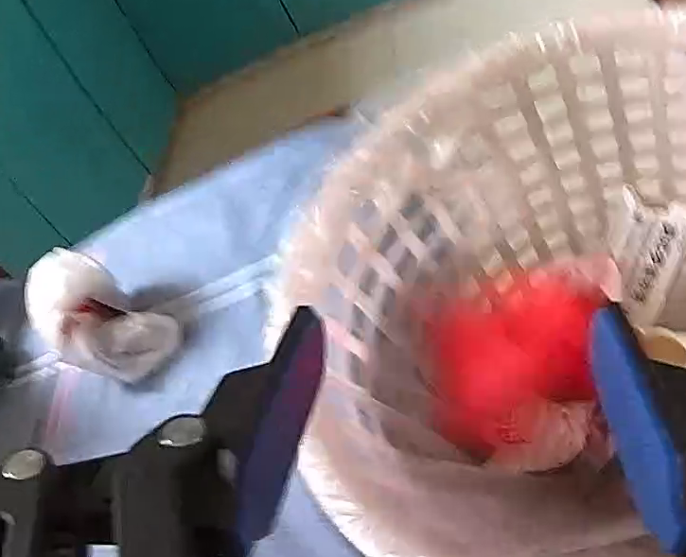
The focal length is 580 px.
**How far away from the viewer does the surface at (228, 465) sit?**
~8.1 centimetres

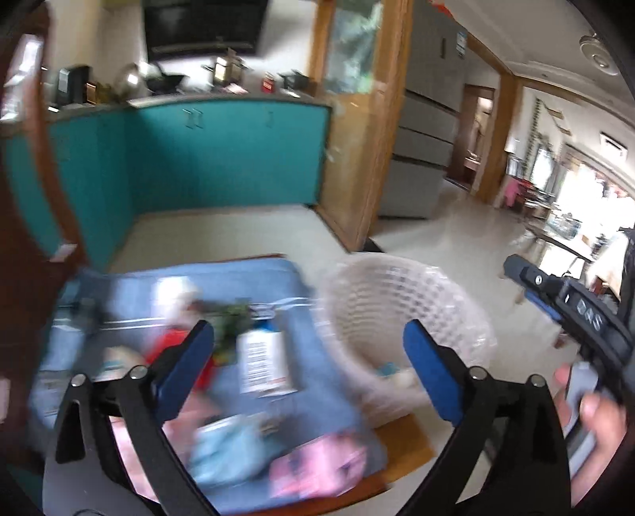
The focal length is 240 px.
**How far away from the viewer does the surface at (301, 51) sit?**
~143.1 centimetres

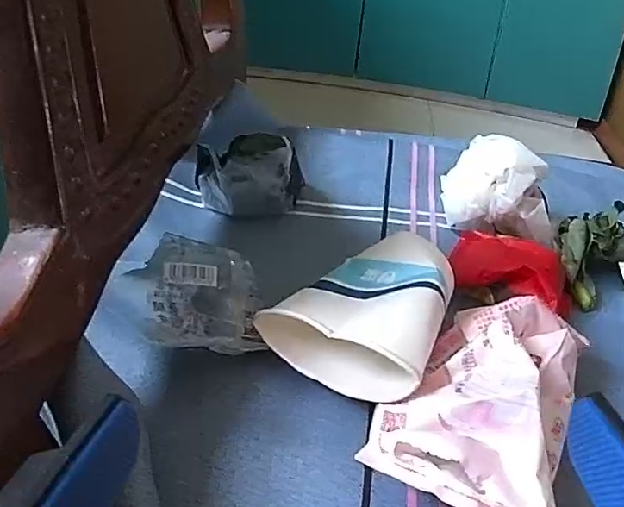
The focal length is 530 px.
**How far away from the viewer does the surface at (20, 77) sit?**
~17.0 centimetres

